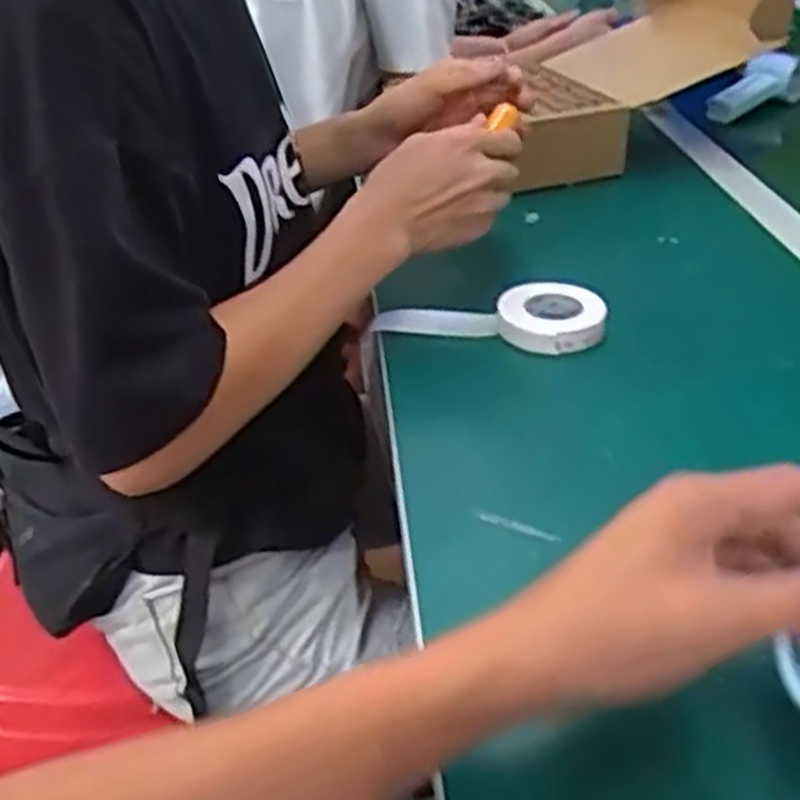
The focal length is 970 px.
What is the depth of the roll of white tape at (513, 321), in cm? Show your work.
Opposite edges: (380, 313), (601, 341)
Physical span ≈ 16.3 cm
Span in pixels = √((601 - 380)² + (341 - 313)²) = 223 px
Depth = focal length × physical span / span in pixels = 970 × 16.3 / 223 = 70.9 cm
